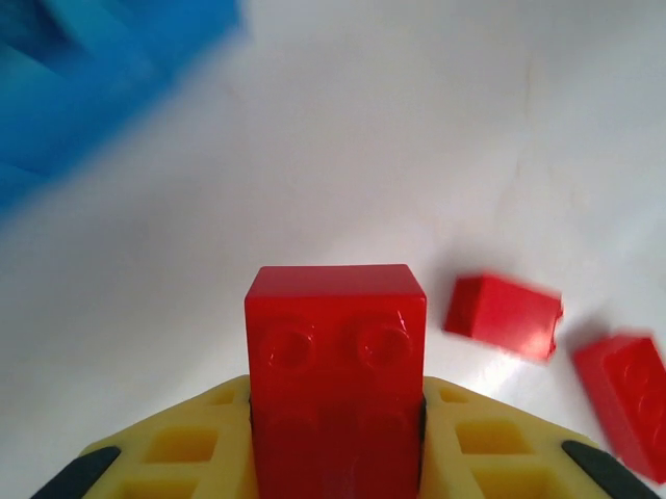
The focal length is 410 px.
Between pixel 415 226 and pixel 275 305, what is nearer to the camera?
pixel 275 305

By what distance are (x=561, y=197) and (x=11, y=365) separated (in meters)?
0.286

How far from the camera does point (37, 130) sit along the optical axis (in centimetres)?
14.4

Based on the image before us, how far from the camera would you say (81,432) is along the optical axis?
0.598 feet

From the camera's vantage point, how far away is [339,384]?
7.3cm

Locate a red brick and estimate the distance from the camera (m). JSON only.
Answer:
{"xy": [336, 353], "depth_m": 0.072}

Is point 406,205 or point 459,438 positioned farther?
point 406,205

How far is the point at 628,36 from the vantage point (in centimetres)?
24.3

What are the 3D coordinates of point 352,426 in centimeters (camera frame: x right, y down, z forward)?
(0.3, 3.3, 7.5)

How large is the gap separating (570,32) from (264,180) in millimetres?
201

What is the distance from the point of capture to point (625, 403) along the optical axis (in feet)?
0.629

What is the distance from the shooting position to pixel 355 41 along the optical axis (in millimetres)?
222

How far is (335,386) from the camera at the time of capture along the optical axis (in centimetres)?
7.3

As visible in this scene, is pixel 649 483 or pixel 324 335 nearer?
pixel 324 335

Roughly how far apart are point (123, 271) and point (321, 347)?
15.6cm

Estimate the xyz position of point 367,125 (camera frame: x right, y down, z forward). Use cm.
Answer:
(1.8, -6.5, 21.7)

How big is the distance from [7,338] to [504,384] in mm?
238

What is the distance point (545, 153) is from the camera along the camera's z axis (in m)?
0.227
